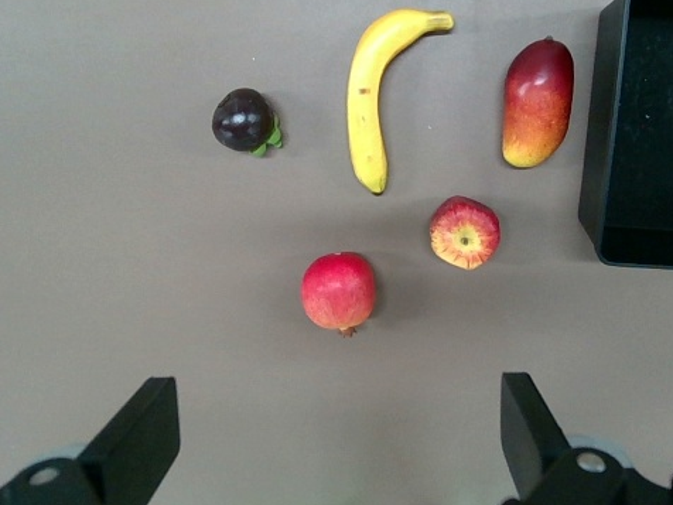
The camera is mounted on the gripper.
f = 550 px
1. Pushing the apple rightward: does that bring it nearer the image centre?
no
2. If the box near [605, 116] must end up exactly halfway across the photo, which way does it travel, left or right?
left
3. If the apple is the target, which direction of camera turn would worsen the aim, left or right?
left
